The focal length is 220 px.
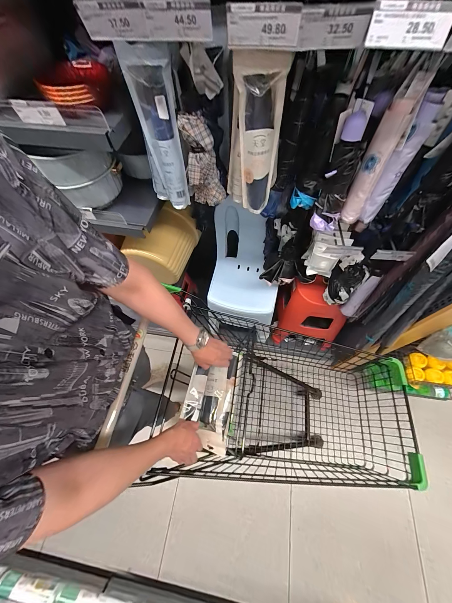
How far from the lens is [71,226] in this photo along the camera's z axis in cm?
28.0

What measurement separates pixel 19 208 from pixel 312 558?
1.615m

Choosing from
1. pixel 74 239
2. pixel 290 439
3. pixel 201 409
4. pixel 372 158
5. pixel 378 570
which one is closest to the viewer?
pixel 74 239

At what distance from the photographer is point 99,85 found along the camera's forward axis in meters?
0.450

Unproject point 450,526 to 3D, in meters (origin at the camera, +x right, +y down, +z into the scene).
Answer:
(1.095, 1.095, 1.077)

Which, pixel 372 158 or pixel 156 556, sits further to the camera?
pixel 156 556

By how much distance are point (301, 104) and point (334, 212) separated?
0.244 metres

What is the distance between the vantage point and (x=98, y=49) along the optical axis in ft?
1.886

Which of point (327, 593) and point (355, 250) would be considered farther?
point (327, 593)

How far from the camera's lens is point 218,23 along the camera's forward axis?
16.39 inches

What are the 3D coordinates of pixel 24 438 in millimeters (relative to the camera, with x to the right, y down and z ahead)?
(-209, 142, 229)

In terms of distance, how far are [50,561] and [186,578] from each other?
604 mm

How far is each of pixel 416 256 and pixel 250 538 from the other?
4.549 ft

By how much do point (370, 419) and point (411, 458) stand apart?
0.198 meters

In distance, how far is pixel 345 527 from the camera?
1.088m

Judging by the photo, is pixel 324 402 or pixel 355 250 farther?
pixel 324 402

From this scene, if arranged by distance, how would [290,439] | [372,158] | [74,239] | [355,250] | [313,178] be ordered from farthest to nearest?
[290,439] → [355,250] → [313,178] → [372,158] → [74,239]

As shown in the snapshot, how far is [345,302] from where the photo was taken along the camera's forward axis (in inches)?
33.33

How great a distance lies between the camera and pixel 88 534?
1095mm

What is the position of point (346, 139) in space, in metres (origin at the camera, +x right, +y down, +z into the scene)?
(0.252, -0.340, 0.463)

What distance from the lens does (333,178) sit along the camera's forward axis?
503mm

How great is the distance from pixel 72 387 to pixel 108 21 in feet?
1.802

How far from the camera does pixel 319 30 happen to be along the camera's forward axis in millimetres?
296
